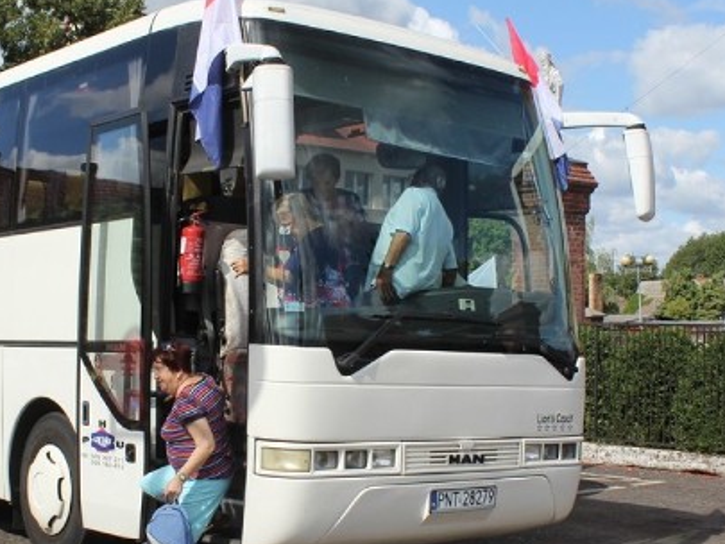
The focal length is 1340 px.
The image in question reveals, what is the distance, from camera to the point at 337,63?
318 inches

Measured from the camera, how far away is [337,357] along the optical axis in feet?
24.4

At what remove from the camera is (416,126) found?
835 centimetres

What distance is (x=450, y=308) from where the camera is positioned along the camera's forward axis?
8.02 metres

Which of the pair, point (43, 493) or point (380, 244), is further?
point (43, 493)

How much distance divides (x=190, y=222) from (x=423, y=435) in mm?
1939

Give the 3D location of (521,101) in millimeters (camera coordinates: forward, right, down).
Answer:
(9085, 1064, -1145)

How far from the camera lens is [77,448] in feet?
29.7

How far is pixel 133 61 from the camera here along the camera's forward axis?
887 cm

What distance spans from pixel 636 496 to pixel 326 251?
730cm

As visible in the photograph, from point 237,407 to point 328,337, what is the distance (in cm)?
75

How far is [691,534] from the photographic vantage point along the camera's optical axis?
11343mm

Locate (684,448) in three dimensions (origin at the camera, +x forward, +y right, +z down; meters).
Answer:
(16.38, 3.90, 2.14)

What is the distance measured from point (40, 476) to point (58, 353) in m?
0.94

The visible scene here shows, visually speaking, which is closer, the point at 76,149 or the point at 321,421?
the point at 321,421

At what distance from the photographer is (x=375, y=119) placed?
8.16 m

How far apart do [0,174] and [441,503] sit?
15.3 ft

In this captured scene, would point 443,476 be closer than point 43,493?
Yes

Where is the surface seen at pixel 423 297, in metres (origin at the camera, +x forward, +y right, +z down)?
(7.90, 0.36, 0.15)

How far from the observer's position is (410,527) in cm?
788

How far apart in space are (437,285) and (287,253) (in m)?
1.06
